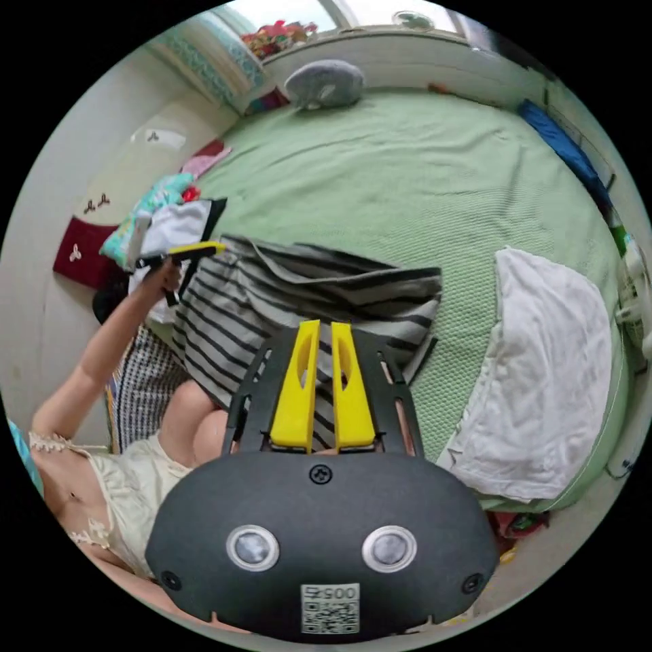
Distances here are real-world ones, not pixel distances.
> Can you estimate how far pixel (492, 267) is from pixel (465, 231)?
7.3 centimetres
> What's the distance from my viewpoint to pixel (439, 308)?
23.1 centimetres
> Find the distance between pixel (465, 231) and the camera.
23.3 centimetres
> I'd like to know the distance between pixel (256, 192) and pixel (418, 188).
43.0 centimetres
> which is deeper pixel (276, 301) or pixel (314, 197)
pixel (314, 197)
